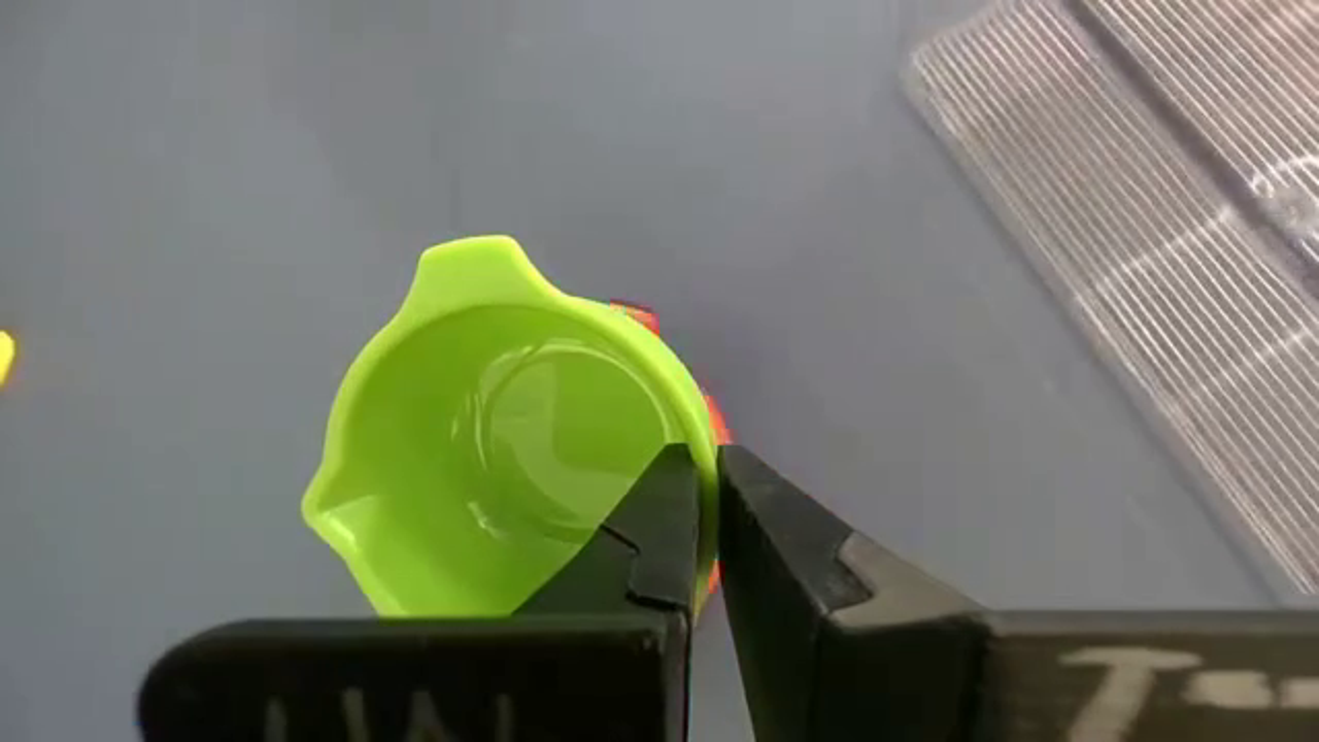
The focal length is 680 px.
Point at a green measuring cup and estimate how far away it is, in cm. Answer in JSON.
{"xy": [516, 400], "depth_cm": 13.2}
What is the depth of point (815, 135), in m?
0.22
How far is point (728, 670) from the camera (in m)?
0.19
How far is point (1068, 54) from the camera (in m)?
0.20
